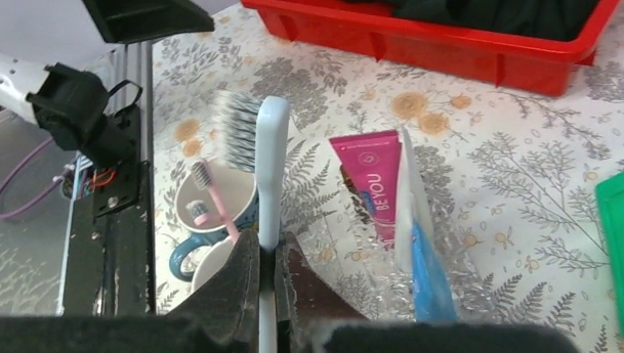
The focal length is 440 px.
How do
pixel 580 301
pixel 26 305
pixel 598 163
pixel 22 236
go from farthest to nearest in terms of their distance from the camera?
pixel 22 236 → pixel 26 305 → pixel 598 163 → pixel 580 301

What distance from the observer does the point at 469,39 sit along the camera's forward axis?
0.434 m

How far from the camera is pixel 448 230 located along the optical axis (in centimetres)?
41.7

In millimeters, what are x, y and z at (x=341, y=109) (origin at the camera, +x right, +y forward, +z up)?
(34, 543, 80)

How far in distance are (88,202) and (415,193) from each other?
0.497 metres

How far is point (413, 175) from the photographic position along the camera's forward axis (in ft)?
0.858

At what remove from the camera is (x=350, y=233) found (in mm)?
445

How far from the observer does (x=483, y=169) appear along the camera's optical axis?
1.449 ft

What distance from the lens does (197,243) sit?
385 millimetres

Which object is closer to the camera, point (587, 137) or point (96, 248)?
point (587, 137)

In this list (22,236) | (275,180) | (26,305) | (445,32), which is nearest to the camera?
(275,180)

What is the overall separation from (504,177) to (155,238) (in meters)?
0.389

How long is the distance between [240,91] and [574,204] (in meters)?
0.423

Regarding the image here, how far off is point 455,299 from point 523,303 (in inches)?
1.98

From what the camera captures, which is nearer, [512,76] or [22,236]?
[512,76]

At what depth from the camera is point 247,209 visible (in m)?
0.367

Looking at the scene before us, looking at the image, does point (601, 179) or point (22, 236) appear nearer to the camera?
point (601, 179)

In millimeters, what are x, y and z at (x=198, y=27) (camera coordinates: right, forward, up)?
(-86, 328, 112)

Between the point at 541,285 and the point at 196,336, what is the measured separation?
1.281ft

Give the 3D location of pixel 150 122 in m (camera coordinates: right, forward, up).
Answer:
(-0.249, 0.661, 0.083)

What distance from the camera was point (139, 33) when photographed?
13.13 inches

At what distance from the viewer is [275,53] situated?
64.8 centimetres

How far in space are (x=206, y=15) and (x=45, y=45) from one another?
62.8 cm
